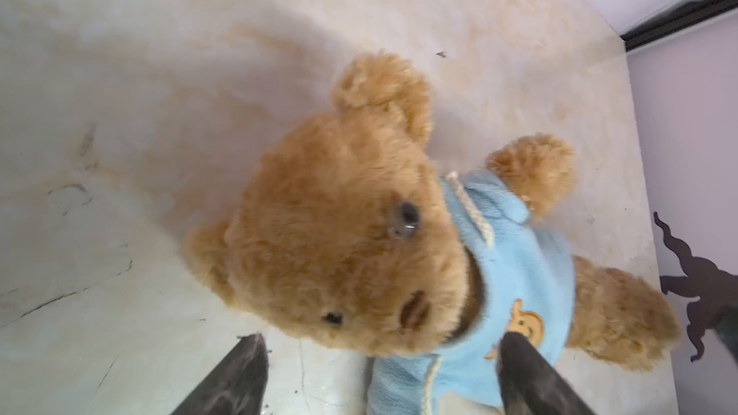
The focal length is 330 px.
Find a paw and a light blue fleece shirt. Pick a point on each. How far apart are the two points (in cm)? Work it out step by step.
Paw: pixel (533, 167), depth ≈ 19.4 cm
Light blue fleece shirt: pixel (526, 268), depth ≈ 19.0 cm
Offset across the image ≈ 5.5 cm
Depth offset = 19.4 - 19.0 = 0.4 cm
Distance = √(offset across the image² + depth offset²) = √(5.5² + 0.4²) = 5.5 cm
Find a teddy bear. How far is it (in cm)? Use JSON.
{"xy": [391, 261], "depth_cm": 12.5}
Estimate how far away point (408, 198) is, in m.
0.137
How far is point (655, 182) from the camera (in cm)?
69.6
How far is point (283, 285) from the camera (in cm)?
12.6
